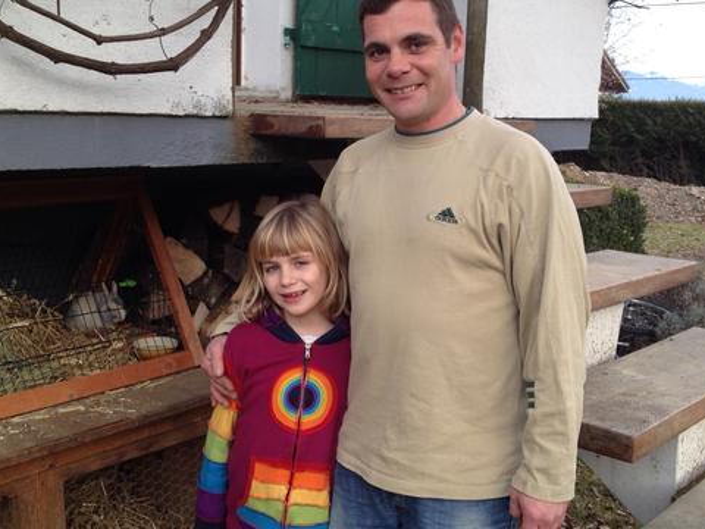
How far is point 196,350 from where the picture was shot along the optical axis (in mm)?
3277

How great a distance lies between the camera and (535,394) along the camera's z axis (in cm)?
165

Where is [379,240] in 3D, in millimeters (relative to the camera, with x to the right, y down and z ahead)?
(61, -54, 1797)

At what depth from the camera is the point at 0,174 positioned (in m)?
2.93

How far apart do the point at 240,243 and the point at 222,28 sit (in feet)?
3.77

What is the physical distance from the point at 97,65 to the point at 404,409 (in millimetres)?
1500

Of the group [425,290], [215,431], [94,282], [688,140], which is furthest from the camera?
[688,140]

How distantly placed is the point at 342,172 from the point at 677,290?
537 cm

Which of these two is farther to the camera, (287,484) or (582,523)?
(582,523)

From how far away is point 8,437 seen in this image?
8.24 feet

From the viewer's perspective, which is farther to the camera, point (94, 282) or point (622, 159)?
point (622, 159)

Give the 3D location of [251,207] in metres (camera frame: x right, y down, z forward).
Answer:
(-0.49, -0.28, 3.95)

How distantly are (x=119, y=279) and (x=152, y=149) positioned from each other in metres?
0.98

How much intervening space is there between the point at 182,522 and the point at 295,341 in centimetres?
169

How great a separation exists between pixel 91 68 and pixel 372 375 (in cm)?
139

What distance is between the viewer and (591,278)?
3117mm

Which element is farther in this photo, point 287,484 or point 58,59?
point 58,59

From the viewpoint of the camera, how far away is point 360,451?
1862 mm

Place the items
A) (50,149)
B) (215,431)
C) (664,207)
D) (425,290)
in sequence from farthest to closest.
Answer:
(664,207) → (50,149) → (215,431) → (425,290)

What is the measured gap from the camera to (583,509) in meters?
3.76

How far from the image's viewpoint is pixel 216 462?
6.76ft

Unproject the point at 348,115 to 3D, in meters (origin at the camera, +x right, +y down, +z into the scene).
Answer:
(-0.01, -0.58, 3.14)

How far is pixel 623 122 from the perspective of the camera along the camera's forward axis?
1905 cm
